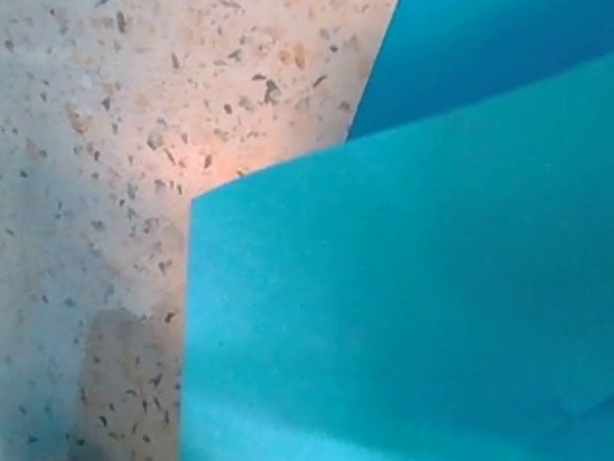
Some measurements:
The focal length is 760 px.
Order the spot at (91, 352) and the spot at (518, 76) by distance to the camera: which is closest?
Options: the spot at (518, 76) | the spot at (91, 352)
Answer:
the spot at (518, 76)
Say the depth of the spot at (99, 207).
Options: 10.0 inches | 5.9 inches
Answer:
5.9 inches
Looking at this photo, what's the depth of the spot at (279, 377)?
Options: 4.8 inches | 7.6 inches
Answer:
4.8 inches
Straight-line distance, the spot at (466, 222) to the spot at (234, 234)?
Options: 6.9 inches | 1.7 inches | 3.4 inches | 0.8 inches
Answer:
1.7 inches
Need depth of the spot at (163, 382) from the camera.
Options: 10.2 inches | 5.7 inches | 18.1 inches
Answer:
5.7 inches
